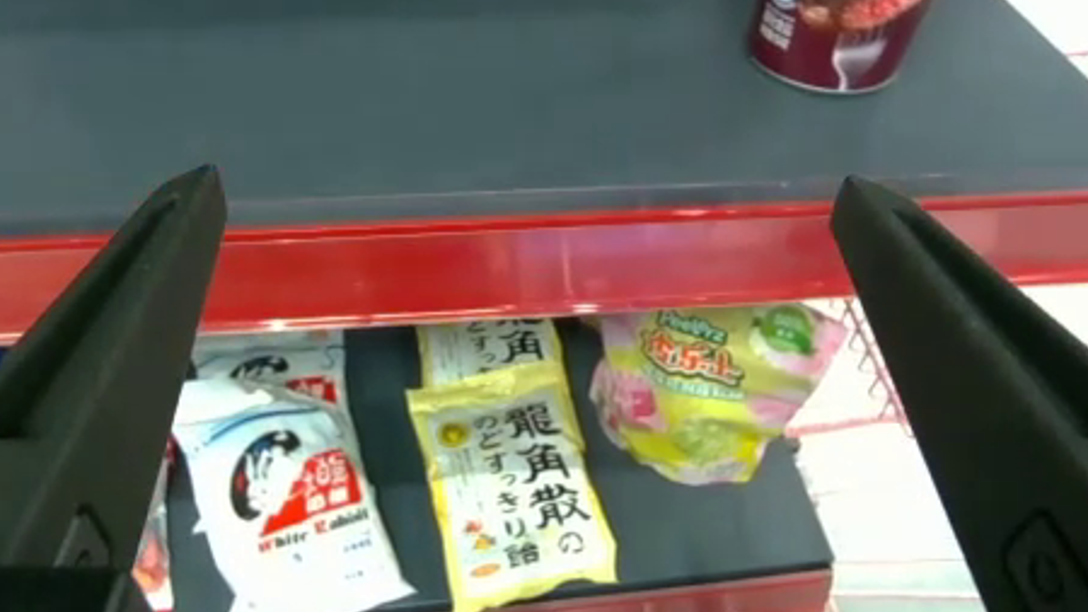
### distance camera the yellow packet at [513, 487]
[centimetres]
61.4 cm

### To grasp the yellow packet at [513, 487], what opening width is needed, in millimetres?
118 mm

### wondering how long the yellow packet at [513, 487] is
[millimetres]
180 mm

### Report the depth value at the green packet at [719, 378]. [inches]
22.5 in

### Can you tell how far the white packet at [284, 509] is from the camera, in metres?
0.578 m

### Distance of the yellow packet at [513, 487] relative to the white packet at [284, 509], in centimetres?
17.2 cm

